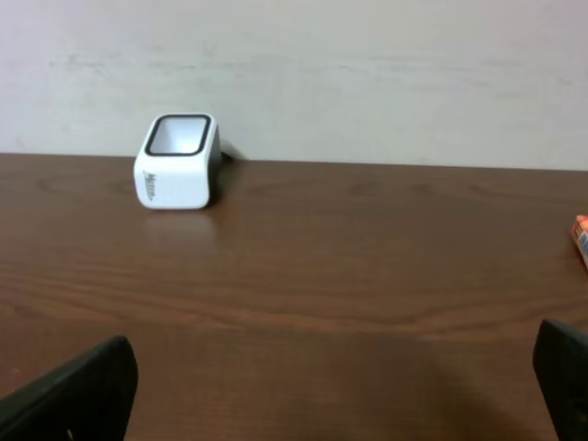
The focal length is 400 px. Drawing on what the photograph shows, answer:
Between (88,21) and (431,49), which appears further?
(88,21)

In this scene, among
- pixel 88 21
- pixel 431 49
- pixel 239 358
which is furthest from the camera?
pixel 88 21

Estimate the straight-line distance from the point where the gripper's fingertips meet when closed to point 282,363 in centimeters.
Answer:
22.0

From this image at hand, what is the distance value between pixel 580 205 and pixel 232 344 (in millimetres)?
459

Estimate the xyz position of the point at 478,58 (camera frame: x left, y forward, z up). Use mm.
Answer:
(-244, 504, 215)

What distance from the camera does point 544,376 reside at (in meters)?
0.087

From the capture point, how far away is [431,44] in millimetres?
504

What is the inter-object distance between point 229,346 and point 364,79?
0.396 m

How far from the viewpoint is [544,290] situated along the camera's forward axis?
349 millimetres

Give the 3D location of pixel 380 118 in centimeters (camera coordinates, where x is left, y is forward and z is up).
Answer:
(-12.5, 56.4, 14.7)

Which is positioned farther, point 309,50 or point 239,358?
point 309,50

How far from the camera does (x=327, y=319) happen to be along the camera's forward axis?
337 millimetres

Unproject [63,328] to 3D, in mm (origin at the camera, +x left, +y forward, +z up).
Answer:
(190, 342, -90)

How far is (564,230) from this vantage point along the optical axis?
1.417ft

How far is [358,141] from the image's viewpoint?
58.7cm

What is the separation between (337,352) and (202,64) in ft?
1.432

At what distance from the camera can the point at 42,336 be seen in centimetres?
33.7

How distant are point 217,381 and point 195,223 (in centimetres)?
22.5

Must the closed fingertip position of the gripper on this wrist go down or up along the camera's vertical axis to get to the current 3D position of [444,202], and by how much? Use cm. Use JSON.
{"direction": "up", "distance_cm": 5.7}

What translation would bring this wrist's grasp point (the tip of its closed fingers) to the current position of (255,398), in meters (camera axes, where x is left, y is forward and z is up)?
(0.033, 0.182, -0.089)

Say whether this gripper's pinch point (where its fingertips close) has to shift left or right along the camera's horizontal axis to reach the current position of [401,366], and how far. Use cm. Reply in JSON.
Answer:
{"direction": "right", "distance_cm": 7.3}

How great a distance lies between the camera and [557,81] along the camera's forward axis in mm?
503

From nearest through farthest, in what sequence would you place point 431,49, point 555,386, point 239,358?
1. point 555,386
2. point 239,358
3. point 431,49

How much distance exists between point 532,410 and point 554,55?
1.489ft

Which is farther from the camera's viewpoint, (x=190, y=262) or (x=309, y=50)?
(x=309, y=50)

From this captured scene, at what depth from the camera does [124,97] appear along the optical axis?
1.972ft

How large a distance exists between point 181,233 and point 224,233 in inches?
1.91
